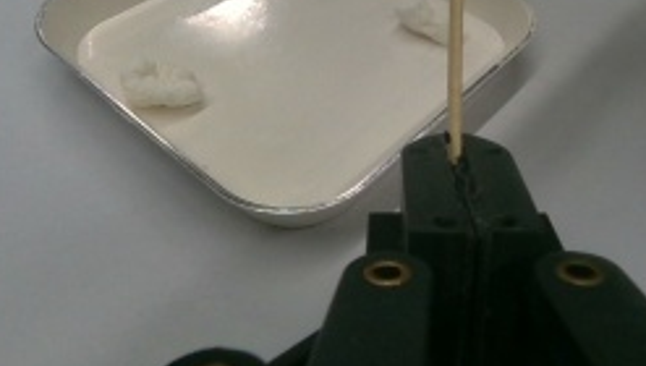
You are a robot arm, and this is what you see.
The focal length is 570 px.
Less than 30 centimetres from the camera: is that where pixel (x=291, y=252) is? yes
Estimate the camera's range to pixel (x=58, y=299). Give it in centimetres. roughly 16.9 centimetres
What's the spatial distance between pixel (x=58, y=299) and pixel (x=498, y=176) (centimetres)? roughly 13.2 centimetres
